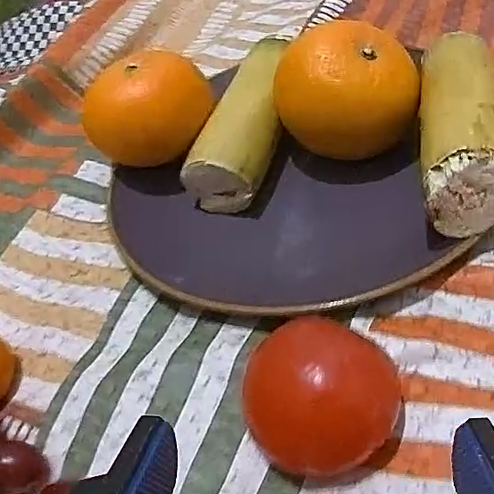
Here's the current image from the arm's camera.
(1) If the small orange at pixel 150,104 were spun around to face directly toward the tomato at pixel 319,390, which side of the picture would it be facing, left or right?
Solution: right
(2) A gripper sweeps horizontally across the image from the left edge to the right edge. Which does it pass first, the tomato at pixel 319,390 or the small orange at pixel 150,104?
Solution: the small orange
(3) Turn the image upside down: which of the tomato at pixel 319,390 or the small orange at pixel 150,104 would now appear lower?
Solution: the small orange
